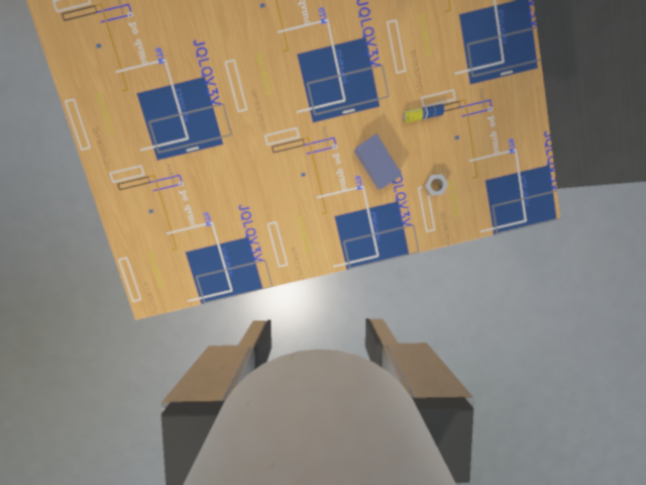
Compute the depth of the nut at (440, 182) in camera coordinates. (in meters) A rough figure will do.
0.36 m.
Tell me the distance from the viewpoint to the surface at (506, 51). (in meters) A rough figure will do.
0.35 m.
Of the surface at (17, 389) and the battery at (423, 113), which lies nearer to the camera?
The battery at (423, 113).
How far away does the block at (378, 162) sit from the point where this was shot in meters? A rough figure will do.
0.34 m.
